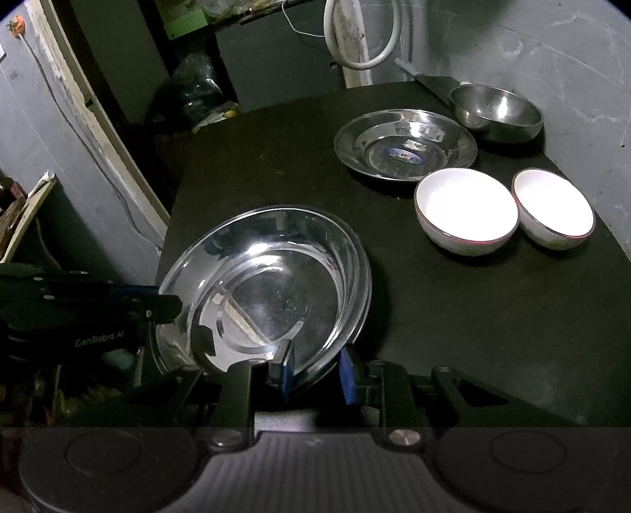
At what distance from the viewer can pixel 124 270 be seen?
3.472 feet

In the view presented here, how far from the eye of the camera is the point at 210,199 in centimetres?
34.7

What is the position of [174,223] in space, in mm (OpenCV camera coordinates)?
(-171, -42, 336)

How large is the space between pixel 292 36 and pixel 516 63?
871mm

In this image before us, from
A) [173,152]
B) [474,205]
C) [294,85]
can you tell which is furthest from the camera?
[173,152]

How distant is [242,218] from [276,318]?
0.087 metres

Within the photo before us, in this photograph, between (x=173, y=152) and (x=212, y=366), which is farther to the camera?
(x=173, y=152)

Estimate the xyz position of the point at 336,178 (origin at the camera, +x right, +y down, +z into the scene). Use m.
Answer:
(0.023, -0.086, 0.323)

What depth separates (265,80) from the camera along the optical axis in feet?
3.276

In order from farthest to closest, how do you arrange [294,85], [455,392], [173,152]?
[173,152] → [294,85] → [455,392]

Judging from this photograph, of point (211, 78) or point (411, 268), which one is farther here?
point (211, 78)

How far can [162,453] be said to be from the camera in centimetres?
4.3

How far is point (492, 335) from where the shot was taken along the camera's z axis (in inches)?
7.22

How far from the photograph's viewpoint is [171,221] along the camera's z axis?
0.338m

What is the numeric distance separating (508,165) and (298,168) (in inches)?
9.93

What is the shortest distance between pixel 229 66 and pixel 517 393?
3.922ft

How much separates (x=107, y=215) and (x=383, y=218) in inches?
38.31

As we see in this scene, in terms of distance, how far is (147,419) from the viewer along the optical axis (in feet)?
0.179

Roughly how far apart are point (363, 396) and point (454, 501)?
2.39 inches

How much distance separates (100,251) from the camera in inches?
37.43

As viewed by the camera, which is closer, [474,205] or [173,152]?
[474,205]

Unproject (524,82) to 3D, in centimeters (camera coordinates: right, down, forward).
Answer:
(27.8, -24.0, 28.3)

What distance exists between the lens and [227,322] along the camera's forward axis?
0.212m
